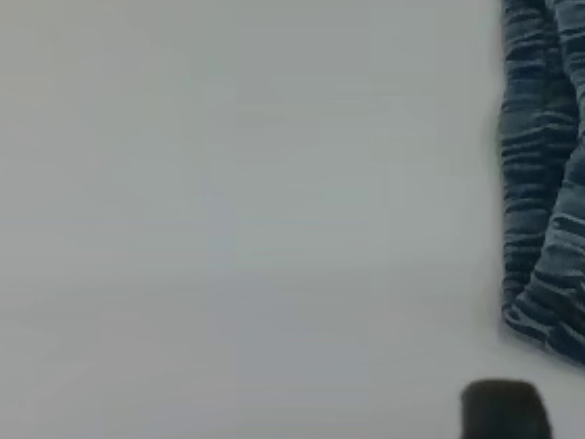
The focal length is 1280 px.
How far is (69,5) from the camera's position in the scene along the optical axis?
60.1cm

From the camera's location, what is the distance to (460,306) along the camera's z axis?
0.49 meters

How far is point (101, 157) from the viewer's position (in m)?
0.55

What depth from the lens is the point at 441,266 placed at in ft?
1.64

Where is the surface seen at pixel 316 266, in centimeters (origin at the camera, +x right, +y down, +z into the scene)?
(0.9, 1.9, 50.5)

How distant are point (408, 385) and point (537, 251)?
74 mm

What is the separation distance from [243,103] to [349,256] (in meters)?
0.09

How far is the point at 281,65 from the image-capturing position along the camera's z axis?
0.57 metres

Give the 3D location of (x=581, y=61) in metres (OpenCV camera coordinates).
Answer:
(0.122, -0.067, 0.531)

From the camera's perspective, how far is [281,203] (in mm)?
524

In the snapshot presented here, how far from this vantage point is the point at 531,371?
470mm

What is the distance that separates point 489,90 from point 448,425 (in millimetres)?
160

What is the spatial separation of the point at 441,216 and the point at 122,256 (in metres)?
0.13

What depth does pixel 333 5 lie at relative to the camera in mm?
587

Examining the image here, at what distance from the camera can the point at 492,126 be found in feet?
1.77

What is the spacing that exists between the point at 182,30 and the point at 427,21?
11.1 centimetres

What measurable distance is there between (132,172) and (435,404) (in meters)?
0.17

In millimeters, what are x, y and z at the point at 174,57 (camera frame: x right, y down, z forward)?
(-53, -73, 576)
